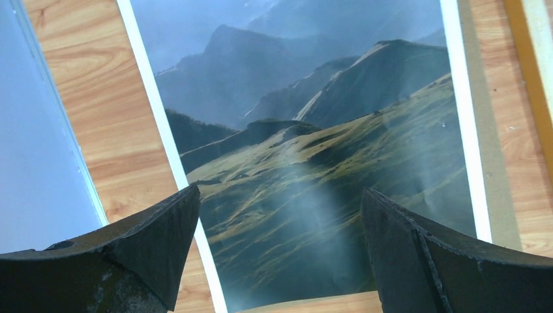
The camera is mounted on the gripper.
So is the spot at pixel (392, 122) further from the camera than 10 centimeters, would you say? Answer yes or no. Yes.
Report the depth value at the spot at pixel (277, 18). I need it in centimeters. Estimated at 25.9 centimeters.
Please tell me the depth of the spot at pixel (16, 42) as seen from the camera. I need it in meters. Estimated at 0.310 meters.
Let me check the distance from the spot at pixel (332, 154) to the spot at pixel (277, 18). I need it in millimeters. About 137 millimeters.
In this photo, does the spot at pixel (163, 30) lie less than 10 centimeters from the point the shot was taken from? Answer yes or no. No.
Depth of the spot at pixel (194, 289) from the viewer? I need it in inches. Estimated at 13.4 inches.
